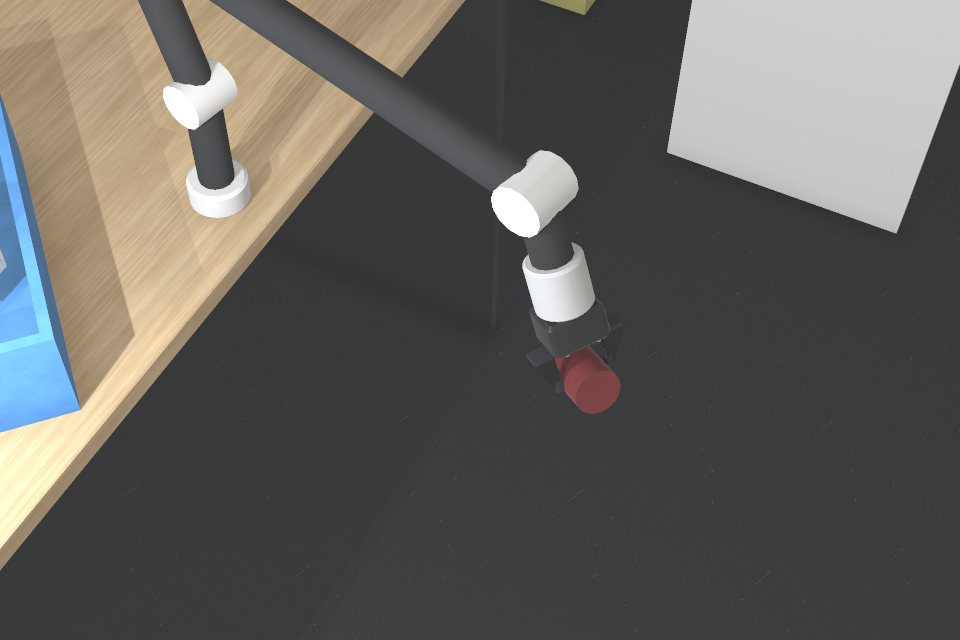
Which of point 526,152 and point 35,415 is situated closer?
point 35,415

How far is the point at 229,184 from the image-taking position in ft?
5.148

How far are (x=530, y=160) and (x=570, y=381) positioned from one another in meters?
0.232

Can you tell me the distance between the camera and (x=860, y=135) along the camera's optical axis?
103.17 inches

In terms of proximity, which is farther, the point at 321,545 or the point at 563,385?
the point at 321,545

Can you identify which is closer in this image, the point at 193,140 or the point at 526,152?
the point at 193,140

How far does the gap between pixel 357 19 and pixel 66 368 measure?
0.670 m

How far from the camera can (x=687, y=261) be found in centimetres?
270.6

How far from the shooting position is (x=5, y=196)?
159.8cm

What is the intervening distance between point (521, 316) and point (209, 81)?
1.238 metres

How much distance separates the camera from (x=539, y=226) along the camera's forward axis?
120.2 cm

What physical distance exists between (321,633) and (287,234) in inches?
32.70

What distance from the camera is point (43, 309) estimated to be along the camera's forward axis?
1344mm

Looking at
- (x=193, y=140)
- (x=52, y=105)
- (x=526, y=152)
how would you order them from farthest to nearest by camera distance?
(x=526, y=152) → (x=52, y=105) → (x=193, y=140)

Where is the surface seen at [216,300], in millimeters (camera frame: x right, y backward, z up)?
(-295, -1536, 22)

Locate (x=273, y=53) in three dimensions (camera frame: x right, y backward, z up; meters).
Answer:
(-0.266, -1.765, 0.343)

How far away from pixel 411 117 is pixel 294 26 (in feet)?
0.481

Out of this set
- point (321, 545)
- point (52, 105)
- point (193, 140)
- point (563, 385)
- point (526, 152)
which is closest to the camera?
point (563, 385)

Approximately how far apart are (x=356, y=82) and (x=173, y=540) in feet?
4.153

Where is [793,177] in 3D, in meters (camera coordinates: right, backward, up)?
(0.635, -2.775, 0.288)

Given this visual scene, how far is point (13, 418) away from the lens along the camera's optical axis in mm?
1387

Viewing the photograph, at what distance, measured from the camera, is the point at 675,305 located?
2.635 meters

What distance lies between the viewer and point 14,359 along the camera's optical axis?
1.323 m
